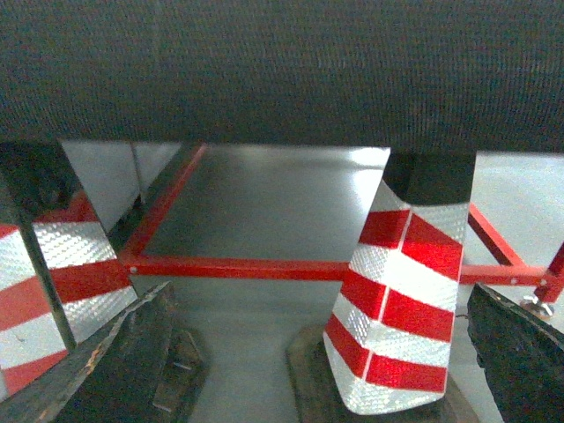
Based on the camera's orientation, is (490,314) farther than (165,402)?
No

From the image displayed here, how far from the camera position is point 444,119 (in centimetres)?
12.6

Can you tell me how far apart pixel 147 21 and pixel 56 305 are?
518mm

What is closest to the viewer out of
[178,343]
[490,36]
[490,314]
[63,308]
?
[490,314]

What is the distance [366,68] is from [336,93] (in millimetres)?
12

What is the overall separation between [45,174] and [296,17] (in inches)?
19.24

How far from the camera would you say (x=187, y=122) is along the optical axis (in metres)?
0.132

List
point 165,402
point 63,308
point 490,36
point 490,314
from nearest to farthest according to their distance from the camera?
point 490,314
point 490,36
point 63,308
point 165,402

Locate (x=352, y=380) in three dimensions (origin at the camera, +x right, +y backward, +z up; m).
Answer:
(0.112, -0.648, -0.294)

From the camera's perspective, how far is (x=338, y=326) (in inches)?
28.42

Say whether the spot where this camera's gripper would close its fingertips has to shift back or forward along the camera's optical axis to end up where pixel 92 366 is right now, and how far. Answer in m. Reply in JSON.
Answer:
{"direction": "back", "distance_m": 0.028}

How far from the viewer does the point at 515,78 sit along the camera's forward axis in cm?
11.7

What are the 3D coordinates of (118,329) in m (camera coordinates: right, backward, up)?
(-0.039, -0.081, -0.025)

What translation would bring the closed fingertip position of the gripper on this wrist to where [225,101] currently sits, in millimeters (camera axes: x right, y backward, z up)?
(-32, -25, 64)

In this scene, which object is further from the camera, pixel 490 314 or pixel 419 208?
pixel 419 208

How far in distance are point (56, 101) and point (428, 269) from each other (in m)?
0.529

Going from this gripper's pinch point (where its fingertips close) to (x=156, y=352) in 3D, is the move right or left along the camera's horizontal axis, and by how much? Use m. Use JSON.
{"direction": "left", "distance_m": 0.048}

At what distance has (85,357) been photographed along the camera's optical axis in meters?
0.074

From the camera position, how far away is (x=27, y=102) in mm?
128

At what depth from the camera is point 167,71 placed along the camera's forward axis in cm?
11.9

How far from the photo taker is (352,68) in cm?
11.5

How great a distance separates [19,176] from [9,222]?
0.058 metres

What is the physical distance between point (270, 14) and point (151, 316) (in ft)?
0.309

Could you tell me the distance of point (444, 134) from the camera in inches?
5.15

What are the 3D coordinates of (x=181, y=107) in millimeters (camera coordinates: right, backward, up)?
(-39, -127, 40)

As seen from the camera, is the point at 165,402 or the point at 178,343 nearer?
the point at 165,402

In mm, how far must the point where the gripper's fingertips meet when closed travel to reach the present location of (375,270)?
501
